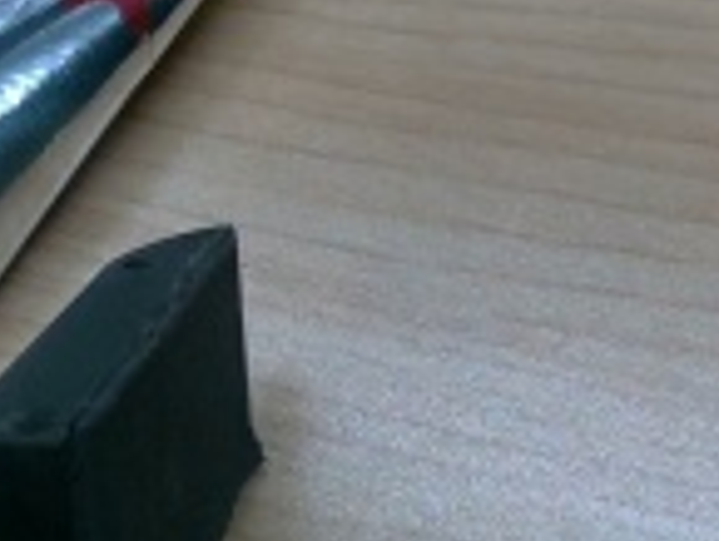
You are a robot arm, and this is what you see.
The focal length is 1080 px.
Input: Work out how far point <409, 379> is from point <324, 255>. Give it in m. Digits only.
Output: 0.018
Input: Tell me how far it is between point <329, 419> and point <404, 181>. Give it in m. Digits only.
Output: 0.029
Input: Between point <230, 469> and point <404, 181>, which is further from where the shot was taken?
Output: point <404, 181>
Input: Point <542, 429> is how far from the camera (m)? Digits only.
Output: 0.107
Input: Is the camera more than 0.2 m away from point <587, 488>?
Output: nope
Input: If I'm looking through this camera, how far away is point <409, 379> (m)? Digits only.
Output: 0.111
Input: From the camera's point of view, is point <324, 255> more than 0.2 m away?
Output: nope
